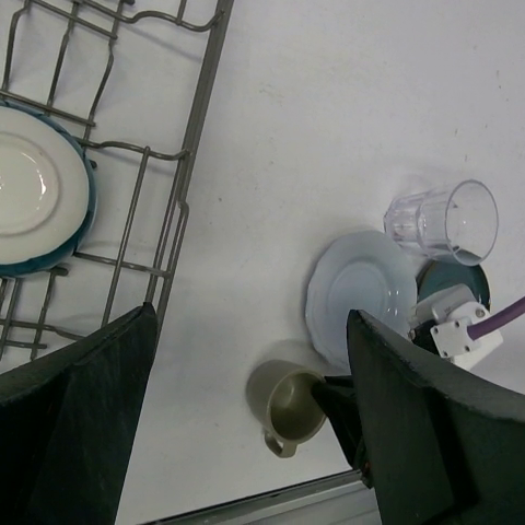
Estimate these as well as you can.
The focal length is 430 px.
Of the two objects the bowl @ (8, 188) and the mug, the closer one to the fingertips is the bowl.
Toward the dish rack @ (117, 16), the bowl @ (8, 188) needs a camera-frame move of 3 centimeters to the right, 15 centimeters up and 9 centimeters forward.
